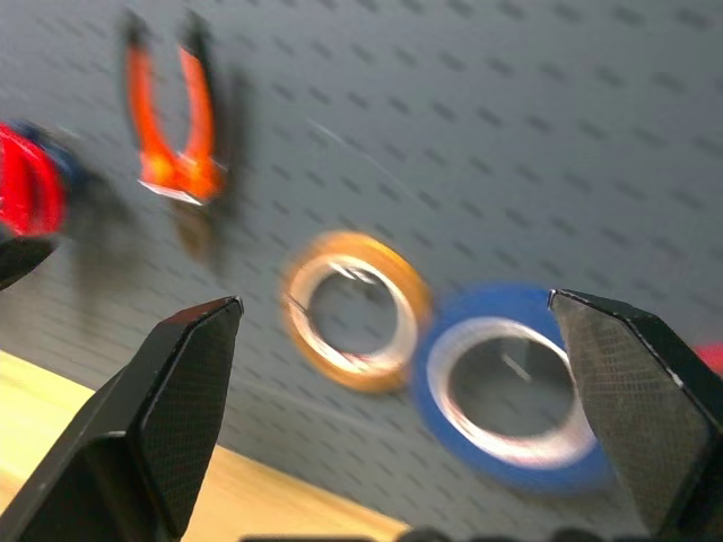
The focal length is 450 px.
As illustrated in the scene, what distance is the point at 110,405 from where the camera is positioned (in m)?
0.06

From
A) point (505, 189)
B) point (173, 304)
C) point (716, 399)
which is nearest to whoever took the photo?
point (716, 399)

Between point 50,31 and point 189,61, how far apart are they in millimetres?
117

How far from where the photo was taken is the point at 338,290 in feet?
0.92

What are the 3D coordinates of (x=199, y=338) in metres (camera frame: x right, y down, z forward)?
(-0.028, 0.012, 0.080)

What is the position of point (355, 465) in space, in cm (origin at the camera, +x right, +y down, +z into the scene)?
(-0.1, 15.1, 34.3)

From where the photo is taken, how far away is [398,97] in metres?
0.23

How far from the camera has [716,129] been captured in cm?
18.0

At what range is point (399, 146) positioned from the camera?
23.4 centimetres

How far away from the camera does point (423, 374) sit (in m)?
0.25

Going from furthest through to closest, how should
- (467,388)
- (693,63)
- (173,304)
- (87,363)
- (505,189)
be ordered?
1. (87,363)
2. (173,304)
3. (467,388)
4. (505,189)
5. (693,63)

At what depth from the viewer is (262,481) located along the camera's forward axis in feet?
1.24

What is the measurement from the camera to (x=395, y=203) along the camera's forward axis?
0.25m

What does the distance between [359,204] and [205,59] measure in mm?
118

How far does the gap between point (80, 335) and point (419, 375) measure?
354 mm

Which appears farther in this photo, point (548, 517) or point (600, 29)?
point (548, 517)

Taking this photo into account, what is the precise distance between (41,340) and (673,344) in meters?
0.56

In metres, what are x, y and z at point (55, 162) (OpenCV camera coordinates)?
(-0.211, -0.077, 0.306)

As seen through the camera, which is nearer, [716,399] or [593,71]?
[716,399]

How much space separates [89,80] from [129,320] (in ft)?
0.64

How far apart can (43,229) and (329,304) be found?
22.0cm

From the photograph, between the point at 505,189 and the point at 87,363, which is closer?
the point at 505,189

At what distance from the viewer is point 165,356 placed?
0.07 m
